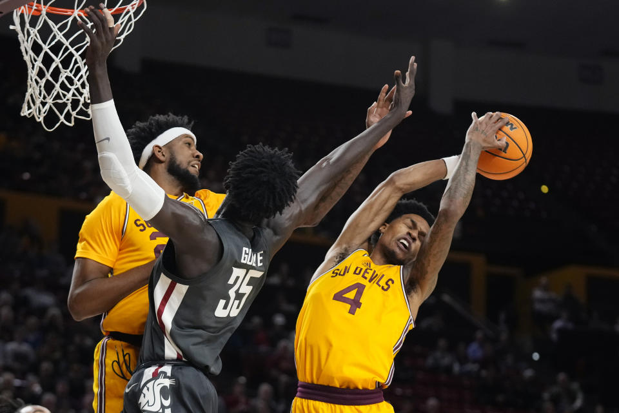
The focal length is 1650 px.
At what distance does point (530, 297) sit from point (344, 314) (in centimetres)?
2629

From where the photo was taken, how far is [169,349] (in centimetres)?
571

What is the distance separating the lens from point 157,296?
18.6 ft

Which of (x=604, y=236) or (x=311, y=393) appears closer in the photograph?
(x=311, y=393)

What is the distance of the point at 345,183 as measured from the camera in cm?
727

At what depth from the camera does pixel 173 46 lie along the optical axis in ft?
118

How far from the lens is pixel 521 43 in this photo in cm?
3785

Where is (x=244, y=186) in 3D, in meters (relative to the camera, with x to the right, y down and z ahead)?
(-0.23, -0.07, 5.83)

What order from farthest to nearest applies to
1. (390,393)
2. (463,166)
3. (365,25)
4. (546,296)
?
(365,25)
(546,296)
(390,393)
(463,166)

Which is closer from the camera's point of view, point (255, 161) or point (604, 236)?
point (255, 161)

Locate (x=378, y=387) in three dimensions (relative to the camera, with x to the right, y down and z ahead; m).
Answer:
(0.33, 0.86, 7.79)

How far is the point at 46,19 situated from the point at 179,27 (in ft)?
95.1

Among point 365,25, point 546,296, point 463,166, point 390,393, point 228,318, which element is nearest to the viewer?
point 228,318

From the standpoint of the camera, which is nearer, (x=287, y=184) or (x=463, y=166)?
(x=287, y=184)

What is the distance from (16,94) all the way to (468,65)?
14841 mm

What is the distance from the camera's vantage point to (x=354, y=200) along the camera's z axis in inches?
1110

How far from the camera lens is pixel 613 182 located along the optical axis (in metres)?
35.2

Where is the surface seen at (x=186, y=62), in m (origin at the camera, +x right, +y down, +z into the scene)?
(-2.72, -3.16, 36.22)

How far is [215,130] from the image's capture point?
32523 mm

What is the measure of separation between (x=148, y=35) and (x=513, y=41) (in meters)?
8.42

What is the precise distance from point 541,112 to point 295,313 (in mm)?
17901

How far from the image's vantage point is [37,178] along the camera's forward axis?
79.1 ft

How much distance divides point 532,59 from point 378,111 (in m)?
32.3
